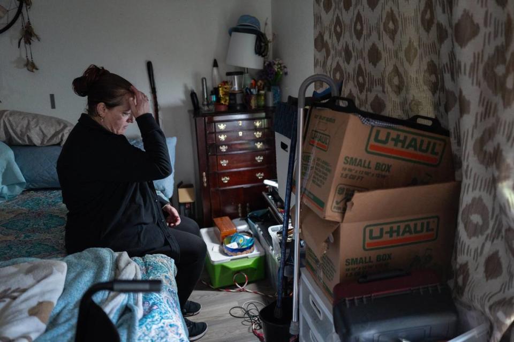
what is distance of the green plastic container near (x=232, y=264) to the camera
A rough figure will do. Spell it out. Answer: ten feet
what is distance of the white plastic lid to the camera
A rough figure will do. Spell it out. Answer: ten feet
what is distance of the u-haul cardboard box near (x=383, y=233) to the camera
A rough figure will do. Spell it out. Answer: six feet
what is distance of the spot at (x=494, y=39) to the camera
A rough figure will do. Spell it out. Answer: five feet
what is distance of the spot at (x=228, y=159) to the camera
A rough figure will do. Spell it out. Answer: eleven feet
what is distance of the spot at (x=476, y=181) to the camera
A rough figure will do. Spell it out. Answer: six feet
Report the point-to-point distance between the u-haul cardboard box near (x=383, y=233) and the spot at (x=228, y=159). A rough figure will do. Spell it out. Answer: six feet
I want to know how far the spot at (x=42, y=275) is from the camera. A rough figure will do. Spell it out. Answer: six feet
